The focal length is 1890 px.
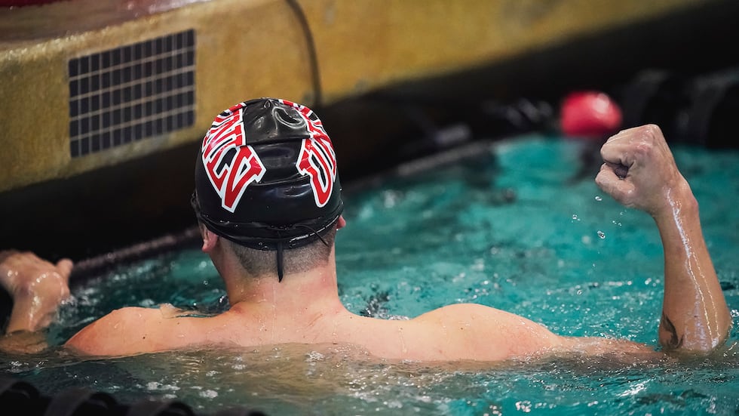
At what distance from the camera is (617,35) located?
45.1ft

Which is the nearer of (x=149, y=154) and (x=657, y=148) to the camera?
(x=657, y=148)

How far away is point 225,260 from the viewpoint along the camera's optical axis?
19.2 feet

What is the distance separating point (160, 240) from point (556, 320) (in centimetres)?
276

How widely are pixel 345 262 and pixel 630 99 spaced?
4209 mm

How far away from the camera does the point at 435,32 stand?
11641mm

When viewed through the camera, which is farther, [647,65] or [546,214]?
[647,65]

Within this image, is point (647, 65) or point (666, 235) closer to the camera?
point (666, 235)

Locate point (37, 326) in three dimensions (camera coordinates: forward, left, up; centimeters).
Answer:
(717, 126, -45)

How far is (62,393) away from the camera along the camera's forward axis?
529cm

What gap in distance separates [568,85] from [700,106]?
179 centimetres

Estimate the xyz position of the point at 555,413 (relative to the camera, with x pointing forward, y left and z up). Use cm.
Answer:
(595, -58, -64)

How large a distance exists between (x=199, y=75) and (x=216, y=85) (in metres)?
0.19

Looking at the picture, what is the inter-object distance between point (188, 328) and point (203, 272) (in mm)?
3068

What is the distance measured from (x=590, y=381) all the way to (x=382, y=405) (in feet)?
2.68

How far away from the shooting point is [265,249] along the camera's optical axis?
571 centimetres

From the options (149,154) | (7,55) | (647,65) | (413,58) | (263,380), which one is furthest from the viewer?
(647,65)

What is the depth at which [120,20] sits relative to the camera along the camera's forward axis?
8.47 metres

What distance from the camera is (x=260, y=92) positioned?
32.0 ft

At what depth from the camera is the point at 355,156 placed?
11852 mm

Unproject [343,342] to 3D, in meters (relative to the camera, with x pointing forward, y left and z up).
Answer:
(5.82, 0.08, -0.41)

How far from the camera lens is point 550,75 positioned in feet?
44.7

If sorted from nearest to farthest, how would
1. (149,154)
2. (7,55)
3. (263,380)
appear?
(263,380), (7,55), (149,154)
